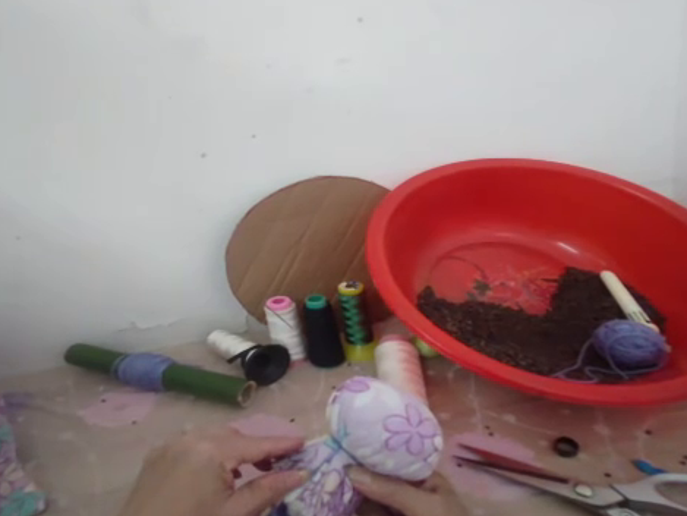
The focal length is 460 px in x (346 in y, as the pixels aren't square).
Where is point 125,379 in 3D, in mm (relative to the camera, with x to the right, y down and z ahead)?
(-266, 195, 554)

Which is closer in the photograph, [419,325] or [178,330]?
[419,325]

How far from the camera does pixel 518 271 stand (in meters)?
0.654

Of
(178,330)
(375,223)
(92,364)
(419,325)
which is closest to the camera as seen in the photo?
(419,325)

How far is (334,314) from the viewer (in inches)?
22.88

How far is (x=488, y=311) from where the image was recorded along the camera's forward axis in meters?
0.603

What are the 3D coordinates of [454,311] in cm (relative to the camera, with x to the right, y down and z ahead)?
(13.5, 8.6, 60.0)

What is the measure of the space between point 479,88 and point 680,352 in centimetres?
45.4

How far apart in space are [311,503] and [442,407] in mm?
244

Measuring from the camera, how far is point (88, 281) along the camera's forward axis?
0.585 m

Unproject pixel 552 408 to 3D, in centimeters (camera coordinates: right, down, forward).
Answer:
(20.3, 19.5, 50.1)

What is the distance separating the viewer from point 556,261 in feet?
2.168

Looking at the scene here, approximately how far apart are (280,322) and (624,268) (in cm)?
43.5

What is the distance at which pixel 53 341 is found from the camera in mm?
615

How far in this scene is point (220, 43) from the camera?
0.479 m

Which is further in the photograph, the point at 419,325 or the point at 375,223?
the point at 375,223

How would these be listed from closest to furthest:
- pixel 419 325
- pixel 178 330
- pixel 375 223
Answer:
1. pixel 419 325
2. pixel 375 223
3. pixel 178 330

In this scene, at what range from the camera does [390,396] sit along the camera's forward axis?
12.72 inches

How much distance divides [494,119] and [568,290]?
315 mm

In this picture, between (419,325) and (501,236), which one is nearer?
(419,325)

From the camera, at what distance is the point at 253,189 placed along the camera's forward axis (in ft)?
1.943

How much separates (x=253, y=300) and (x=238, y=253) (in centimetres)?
9.1

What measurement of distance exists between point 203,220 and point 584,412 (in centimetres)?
50.4
